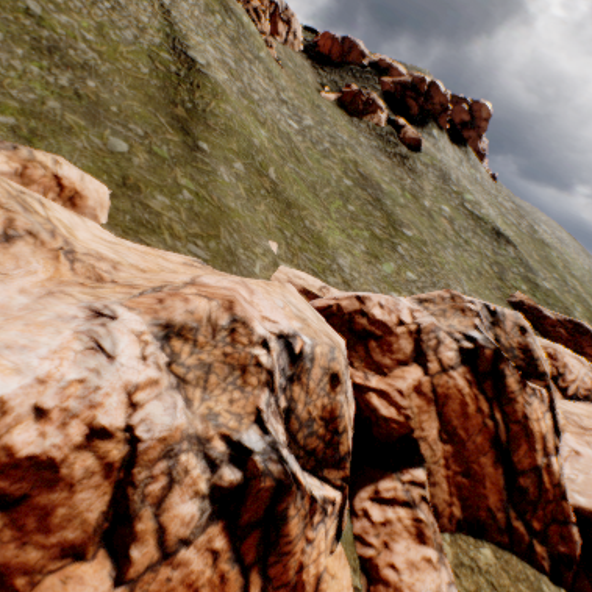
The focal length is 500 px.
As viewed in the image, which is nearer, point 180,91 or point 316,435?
point 316,435

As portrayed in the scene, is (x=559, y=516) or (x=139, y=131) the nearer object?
(x=559, y=516)

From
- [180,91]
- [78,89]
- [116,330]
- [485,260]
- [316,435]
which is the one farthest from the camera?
[485,260]

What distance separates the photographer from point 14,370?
29.8 feet

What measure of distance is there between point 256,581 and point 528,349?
20.5m

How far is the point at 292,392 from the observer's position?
1504 cm

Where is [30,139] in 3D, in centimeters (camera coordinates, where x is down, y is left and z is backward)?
(-750, 1273, -2328)

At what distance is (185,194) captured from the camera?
27499 mm

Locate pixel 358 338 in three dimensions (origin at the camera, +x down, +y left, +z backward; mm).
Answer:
(1897, -2808, -22999)

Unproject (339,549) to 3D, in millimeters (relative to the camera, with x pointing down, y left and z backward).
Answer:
(9026, -1527, -18071)

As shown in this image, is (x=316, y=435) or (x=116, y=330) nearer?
(x=116, y=330)

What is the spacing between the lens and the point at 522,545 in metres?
23.3

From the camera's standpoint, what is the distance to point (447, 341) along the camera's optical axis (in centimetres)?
2405

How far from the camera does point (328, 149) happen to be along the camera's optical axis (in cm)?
4939

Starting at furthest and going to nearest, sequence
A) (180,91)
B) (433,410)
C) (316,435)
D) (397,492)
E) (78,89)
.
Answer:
(180,91) > (78,89) > (433,410) > (397,492) > (316,435)

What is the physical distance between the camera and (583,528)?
25.5 m

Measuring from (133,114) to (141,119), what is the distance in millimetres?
514

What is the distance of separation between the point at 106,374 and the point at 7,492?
9.20ft

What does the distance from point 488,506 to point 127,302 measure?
18520mm

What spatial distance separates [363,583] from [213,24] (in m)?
47.9

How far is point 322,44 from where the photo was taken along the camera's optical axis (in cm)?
7261

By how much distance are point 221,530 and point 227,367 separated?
3831 mm

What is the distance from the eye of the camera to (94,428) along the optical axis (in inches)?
400
